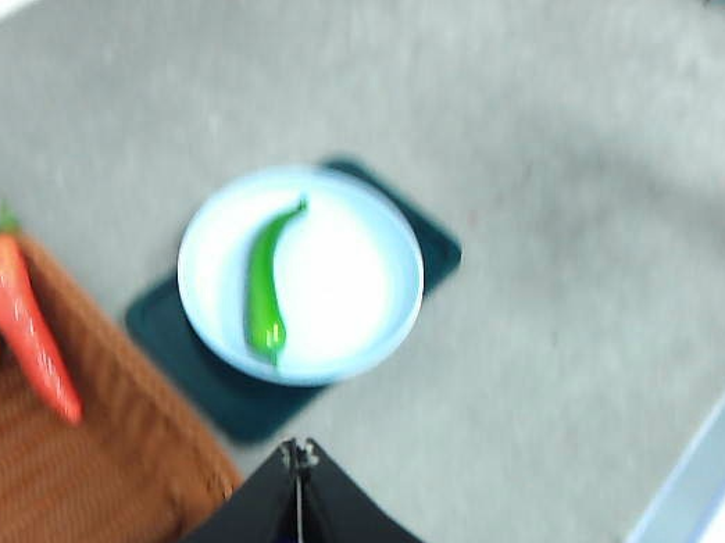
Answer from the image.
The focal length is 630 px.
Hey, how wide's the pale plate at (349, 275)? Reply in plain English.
The width of the pale plate at (349, 275) is 20.7 centimetres.
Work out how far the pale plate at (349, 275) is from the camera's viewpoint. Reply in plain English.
The pale plate at (349, 275) is at a depth of 55.1 centimetres.
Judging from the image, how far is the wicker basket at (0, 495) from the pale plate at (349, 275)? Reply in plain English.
The wicker basket at (0, 495) and the pale plate at (349, 275) are 31.8 centimetres apart.
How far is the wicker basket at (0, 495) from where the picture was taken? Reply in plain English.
The wicker basket at (0, 495) is at a depth of 43.6 centimetres.
